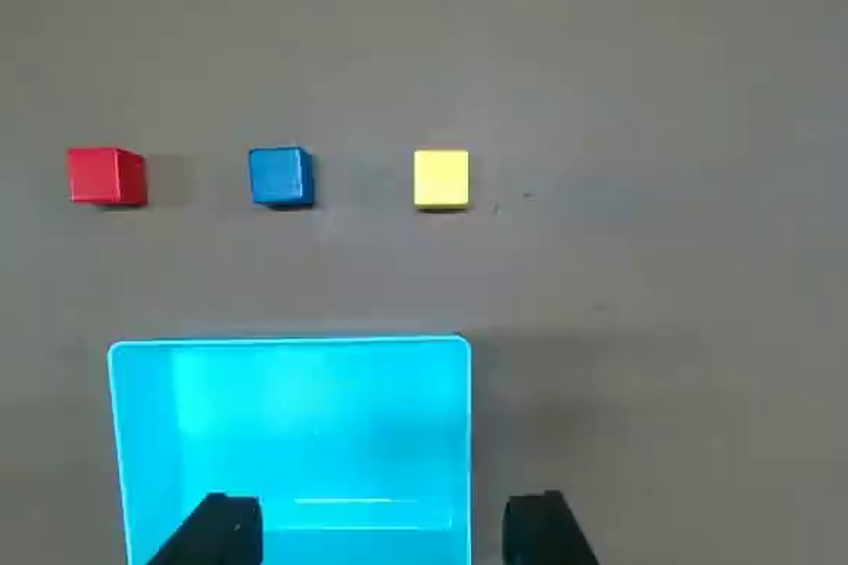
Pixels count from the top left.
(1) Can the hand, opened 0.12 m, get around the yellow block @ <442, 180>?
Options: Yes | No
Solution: Yes
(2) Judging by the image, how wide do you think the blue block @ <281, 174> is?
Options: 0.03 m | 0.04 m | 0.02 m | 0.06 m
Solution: 0.06 m
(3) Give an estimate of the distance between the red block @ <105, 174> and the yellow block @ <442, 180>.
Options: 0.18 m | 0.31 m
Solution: 0.31 m
